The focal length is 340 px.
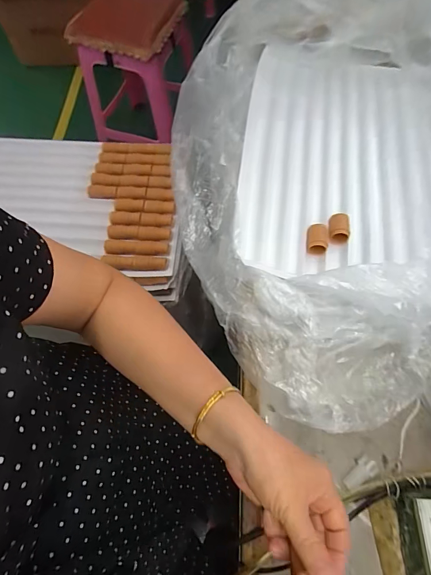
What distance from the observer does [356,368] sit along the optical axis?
1.254ft

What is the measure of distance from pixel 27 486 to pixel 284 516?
0.18 m

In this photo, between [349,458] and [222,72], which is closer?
[349,458]

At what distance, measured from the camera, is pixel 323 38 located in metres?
0.51

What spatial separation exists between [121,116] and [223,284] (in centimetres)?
132.7

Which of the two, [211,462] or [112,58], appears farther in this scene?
[112,58]

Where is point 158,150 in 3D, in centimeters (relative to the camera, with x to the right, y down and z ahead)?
(-11.7, -28.2, 70.9)

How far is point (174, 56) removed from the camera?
1.12 meters

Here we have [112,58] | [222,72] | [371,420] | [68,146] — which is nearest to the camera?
[371,420]

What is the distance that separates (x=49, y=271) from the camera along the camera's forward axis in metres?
0.27

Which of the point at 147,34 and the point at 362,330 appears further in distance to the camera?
the point at 147,34

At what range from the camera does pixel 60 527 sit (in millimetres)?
263

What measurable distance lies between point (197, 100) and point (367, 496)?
1.729ft

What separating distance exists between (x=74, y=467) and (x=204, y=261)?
24.5 centimetres

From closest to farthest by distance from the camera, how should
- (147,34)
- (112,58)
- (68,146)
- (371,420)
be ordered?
(371,420), (68,146), (112,58), (147,34)

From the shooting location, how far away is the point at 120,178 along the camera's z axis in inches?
26.64

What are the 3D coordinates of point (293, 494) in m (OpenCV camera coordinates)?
(0.058, 0.154, 0.255)

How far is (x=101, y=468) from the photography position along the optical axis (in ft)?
0.95

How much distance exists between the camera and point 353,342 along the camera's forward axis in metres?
0.39

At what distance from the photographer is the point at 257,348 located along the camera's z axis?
364 mm

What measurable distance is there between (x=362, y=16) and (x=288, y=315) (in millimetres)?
473

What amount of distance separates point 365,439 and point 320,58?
559mm

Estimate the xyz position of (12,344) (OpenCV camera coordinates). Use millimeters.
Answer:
(-110, 31, 185)
